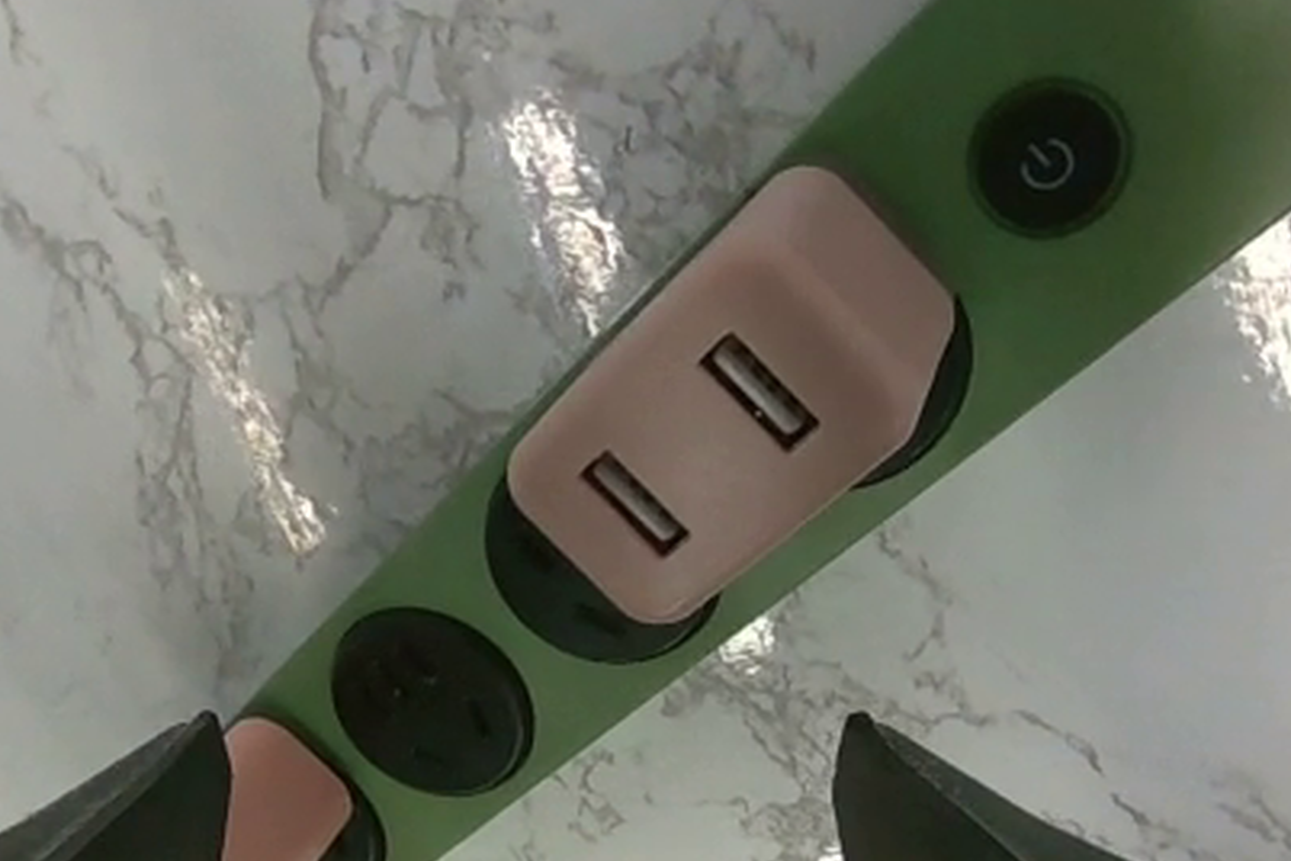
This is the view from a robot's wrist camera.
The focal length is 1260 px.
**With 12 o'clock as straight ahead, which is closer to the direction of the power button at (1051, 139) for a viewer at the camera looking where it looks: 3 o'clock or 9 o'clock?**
3 o'clock

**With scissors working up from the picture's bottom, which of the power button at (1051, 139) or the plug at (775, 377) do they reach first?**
the plug

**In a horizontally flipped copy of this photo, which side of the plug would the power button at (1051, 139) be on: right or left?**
left

